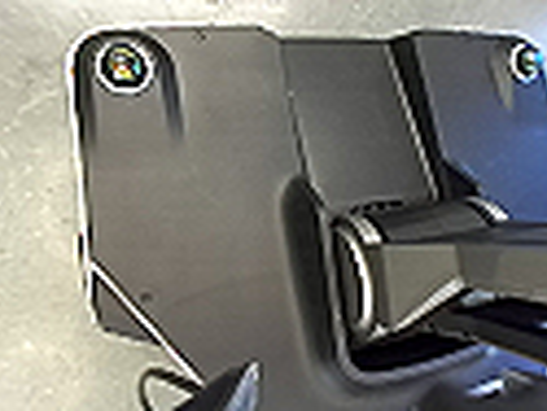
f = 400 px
<question>The surface at (124,347): less than 90 cm from camera? Answer in JSON.</question>
<answer>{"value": true}</answer>
<question>Find the distance between the surface at (452,190) and the camera. Answer in centimetres. Answer in JSON.</question>
<answer>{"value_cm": 49.7}</answer>
<question>Can you tell if the surface at (37,41) is more than 130 cm away from the camera? Answer in JSON.</question>
<answer>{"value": false}</answer>
<question>Which one is more in the foreground, the surface at (522,334) or the surface at (168,155)? Answer in JSON.</question>
<answer>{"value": "surface at (522,334)"}</answer>
<question>Estimate the camera's range to the surface at (32,63). Answer in centimetres. Answer in JSON.</question>
<answer>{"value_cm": 67.2}</answer>
<question>i need the depth for the surface at (299,72)
Answer in centimetres. Answer in JSON.</question>
<answer>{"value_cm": 51.9}</answer>
